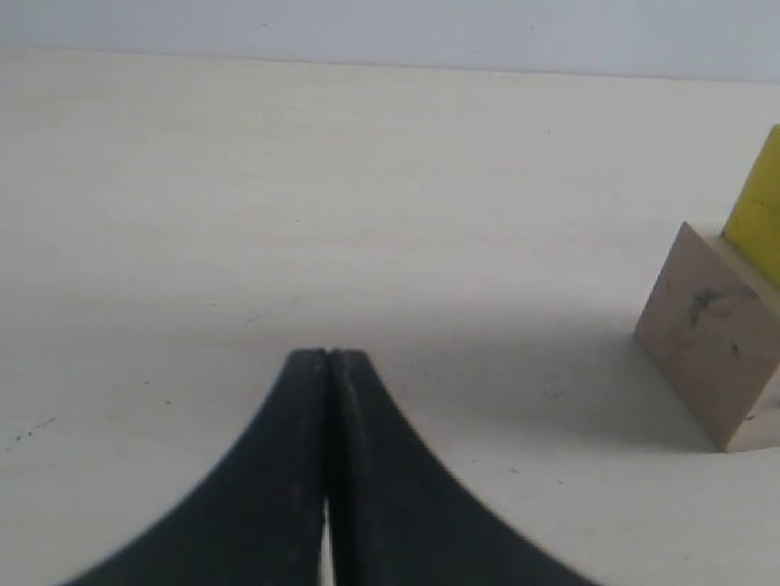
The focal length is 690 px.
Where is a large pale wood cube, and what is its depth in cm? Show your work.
Location: (710, 324)
Edges: (707, 231), (707, 431)
Span in the image = 431 - 231 = 200 px
Physical span ≈ 9.5 cm
Depth = focal length * physical span / span in the image = 690 * 9.5 / 200 = 32.8 cm
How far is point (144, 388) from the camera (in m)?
0.333
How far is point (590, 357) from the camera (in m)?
0.369
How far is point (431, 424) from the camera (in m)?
0.326
